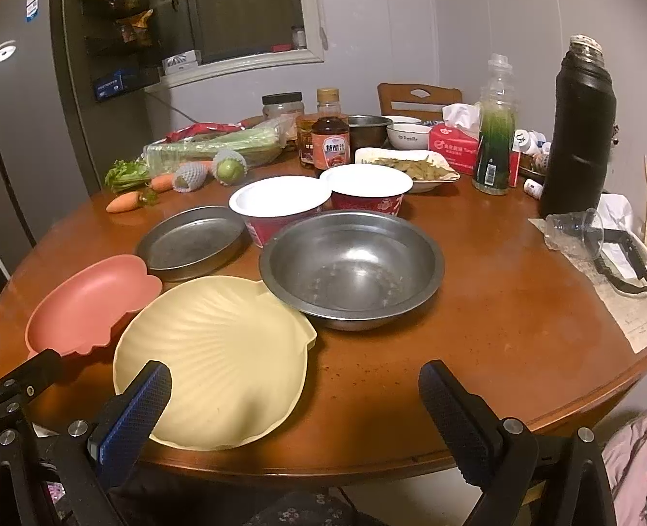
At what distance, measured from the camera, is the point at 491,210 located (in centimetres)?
38.9

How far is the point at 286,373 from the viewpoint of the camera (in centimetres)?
18.6

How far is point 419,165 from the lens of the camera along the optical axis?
471 mm

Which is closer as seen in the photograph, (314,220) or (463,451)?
(463,451)

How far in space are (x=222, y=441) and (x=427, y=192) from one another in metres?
0.421

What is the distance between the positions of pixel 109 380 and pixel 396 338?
0.234 metres

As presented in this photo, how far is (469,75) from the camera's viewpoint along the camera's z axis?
1.039 m

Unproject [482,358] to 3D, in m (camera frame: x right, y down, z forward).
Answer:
(0.123, 0.071, 0.196)

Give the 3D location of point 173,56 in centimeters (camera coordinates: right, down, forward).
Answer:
(-73.2, -107.5, 110.4)

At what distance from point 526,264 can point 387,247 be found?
0.173 metres

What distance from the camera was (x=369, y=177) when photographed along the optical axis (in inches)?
14.65

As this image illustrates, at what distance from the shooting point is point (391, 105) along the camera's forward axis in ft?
3.866

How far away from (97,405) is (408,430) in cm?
22.9

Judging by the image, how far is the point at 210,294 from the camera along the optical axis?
24.0 centimetres

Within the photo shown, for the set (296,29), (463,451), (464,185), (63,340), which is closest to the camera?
(463,451)

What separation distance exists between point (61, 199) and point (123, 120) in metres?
0.470

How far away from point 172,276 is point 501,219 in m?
0.427

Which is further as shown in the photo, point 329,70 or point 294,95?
point 329,70

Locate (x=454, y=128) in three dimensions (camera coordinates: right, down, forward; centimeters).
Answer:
(25.7, -26.0, 49.4)

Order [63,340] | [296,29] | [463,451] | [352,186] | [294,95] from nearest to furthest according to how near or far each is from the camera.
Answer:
[463,451] → [63,340] → [352,186] → [294,95] → [296,29]

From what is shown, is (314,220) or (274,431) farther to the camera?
(314,220)

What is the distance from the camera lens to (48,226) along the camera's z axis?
0.841 m

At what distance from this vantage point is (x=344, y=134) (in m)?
0.440
